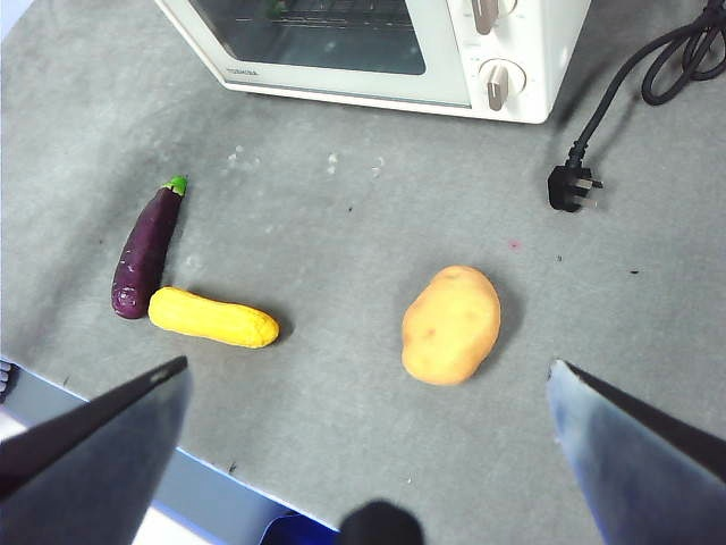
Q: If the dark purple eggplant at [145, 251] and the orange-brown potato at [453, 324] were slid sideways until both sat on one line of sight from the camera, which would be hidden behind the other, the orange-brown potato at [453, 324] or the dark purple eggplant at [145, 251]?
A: the dark purple eggplant
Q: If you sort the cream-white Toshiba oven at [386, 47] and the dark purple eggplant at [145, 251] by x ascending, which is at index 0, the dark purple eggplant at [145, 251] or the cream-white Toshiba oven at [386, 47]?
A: the dark purple eggplant
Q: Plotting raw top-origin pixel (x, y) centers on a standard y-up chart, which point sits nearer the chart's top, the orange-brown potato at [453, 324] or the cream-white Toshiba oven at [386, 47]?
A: the orange-brown potato
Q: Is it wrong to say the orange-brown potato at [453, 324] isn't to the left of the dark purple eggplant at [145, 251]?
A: no
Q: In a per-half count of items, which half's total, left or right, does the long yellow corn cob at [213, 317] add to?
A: left
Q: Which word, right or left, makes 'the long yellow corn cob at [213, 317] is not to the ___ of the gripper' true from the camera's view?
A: right
